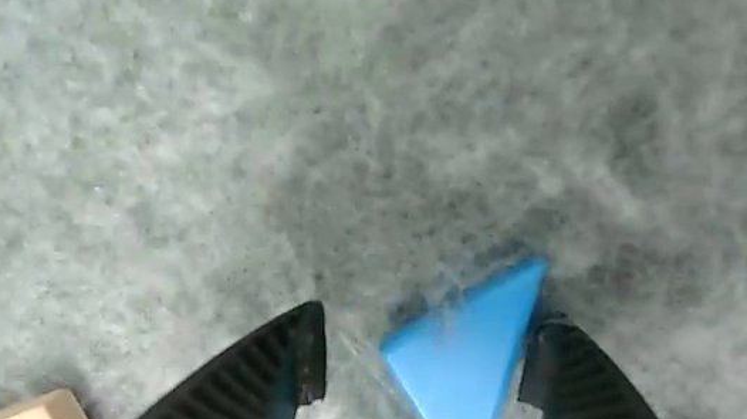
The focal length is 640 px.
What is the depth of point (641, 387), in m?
0.120
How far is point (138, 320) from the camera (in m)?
0.137
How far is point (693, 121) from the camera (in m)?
0.106
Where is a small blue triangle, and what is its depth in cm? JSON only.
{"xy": [463, 362], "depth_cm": 12.1}
